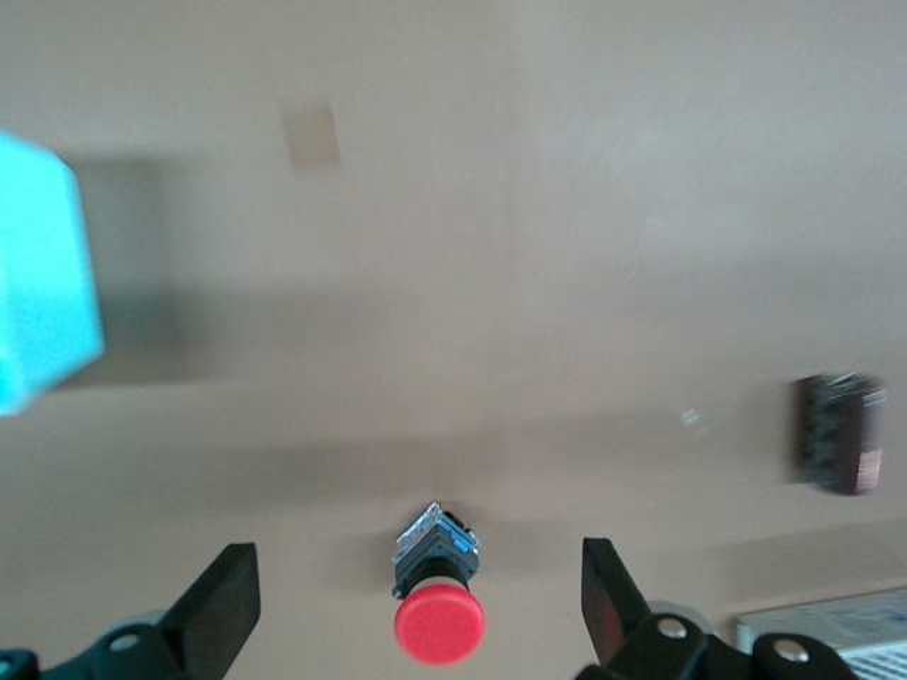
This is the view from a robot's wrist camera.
What is the depth value of the red button at (440, 624)? Answer: 22.7 cm.
Give the horizontal offset in the image from the fingertips to the red button at (440, 624). Answer: Right by 0.3 cm.
For the tool to point directly at the red button at (440, 624), does it move up or down in the camera picture? Answer: Down.
